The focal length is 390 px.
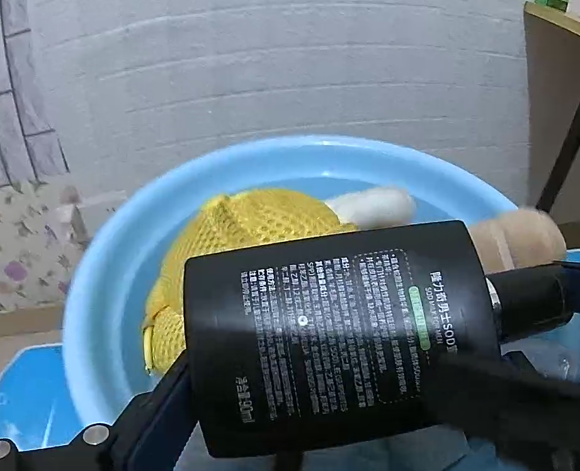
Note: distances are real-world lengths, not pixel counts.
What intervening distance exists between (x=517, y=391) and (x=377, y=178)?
0.216 m

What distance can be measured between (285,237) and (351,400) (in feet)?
0.230

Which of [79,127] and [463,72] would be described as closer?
[79,127]

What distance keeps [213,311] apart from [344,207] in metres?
0.100

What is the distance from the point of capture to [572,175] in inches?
35.53

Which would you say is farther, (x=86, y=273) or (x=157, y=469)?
(x=86, y=273)

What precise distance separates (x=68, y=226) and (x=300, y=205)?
2.202ft

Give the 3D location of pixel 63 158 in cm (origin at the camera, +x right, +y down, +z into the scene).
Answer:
(-42.8, -14.4, 62.6)

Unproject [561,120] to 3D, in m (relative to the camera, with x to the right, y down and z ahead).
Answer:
(0.661, -0.298, 0.755)

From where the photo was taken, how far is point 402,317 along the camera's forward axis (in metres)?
0.095

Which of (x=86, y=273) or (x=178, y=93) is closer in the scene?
(x=86, y=273)

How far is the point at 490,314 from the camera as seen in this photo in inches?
3.66

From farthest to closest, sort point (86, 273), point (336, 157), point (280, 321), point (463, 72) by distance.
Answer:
point (463, 72) → point (336, 157) → point (86, 273) → point (280, 321)

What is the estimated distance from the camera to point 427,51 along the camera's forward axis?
2.022 feet

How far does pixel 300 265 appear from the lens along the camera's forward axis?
0.342 feet

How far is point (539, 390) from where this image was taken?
54mm

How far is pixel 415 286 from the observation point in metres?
0.098

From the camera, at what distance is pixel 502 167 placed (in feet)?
2.736

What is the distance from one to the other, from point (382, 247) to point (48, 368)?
26.8cm

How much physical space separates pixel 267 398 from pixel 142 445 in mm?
34

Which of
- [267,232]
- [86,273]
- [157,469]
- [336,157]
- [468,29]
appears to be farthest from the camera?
[468,29]

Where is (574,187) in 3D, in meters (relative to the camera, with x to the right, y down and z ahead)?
(0.856, -0.158, 0.940)

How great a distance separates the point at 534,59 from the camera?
63.9 centimetres
